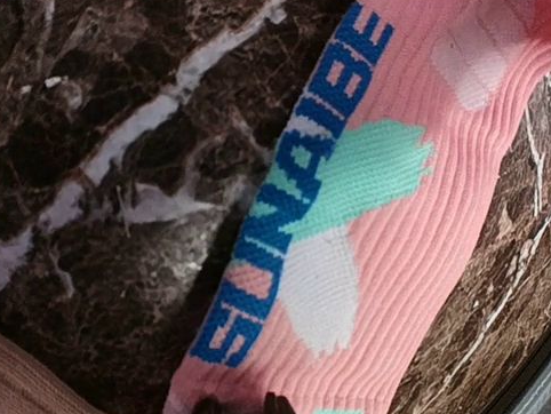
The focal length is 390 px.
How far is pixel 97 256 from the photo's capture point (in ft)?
0.251

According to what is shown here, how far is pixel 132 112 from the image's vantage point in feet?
0.242

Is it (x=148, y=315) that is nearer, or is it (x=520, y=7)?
(x=148, y=315)

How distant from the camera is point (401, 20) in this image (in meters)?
0.092

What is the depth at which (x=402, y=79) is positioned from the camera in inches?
3.68

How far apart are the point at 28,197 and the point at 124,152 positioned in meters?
0.022

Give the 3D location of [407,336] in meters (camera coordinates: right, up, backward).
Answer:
(0.041, -0.040, -0.113)

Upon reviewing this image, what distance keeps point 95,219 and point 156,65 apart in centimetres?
3.4

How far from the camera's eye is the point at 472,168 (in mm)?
108

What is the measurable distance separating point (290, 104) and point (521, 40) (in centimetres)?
9.0

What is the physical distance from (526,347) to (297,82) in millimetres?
232

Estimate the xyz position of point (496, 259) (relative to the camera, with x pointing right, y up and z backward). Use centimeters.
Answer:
(9.9, -2.3, -15.6)

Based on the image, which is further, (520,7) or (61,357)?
(520,7)

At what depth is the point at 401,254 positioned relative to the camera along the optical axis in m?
0.103

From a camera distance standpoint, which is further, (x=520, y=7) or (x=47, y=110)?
(x=520, y=7)

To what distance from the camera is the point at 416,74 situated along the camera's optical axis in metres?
0.095

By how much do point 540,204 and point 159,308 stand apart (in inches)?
7.25

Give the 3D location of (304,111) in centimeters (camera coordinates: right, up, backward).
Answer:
(0.7, 2.2, -8.7)

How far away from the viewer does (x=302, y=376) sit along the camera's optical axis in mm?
98

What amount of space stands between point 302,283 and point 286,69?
1.99 inches

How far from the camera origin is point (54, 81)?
0.065m
